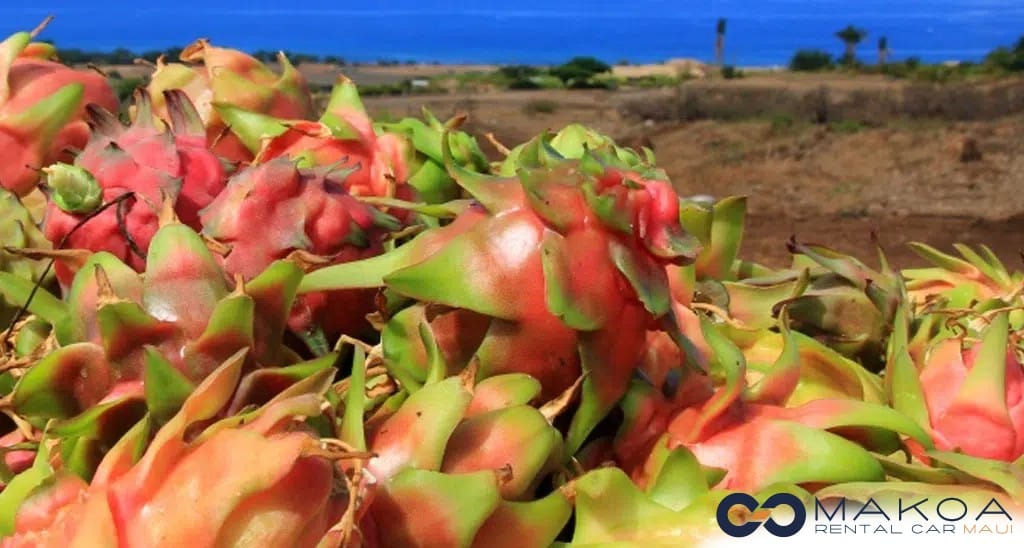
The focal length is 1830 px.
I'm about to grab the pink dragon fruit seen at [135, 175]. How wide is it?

8.4 cm

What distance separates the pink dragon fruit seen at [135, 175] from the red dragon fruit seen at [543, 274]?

21.3 cm

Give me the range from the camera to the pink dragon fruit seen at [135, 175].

82.6 cm

